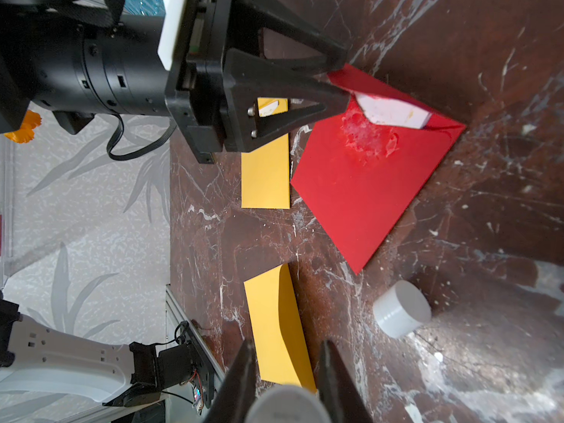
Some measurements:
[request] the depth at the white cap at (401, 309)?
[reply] 14.0 cm from the camera.
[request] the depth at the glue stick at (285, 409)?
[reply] 6.3 cm from the camera.
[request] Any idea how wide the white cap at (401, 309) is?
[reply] It's about 3.1 cm across.
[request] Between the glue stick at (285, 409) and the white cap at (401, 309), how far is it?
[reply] Somewhere around 10.0 cm.
